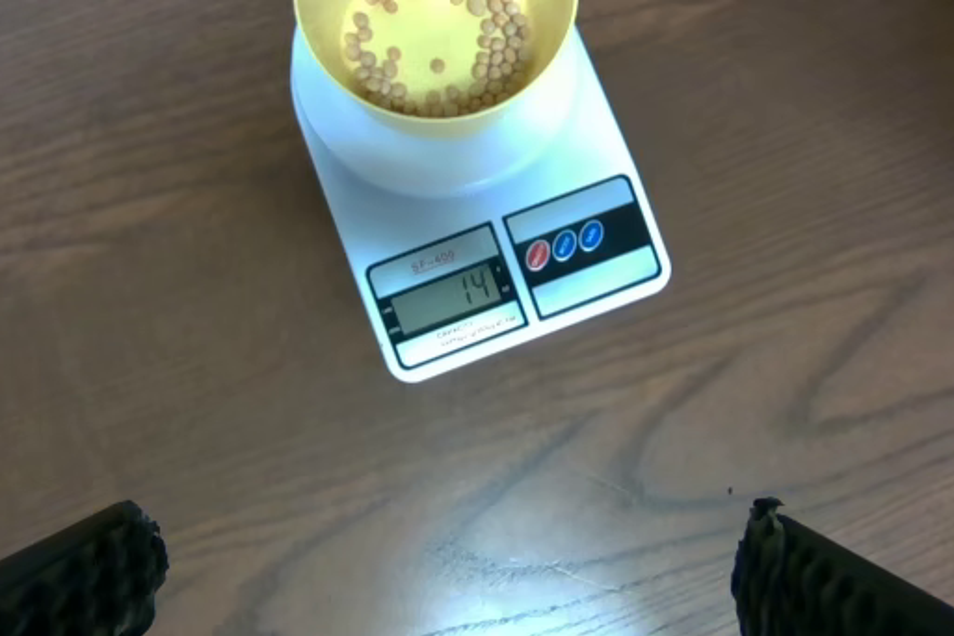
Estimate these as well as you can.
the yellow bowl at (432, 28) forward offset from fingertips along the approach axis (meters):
0.257
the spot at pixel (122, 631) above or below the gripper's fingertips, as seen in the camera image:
below
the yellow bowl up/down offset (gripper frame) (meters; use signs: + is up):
0.077
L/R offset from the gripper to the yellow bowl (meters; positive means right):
-0.011
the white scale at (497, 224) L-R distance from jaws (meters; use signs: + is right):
0.022
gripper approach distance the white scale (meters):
0.226
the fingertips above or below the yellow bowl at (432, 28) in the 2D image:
below
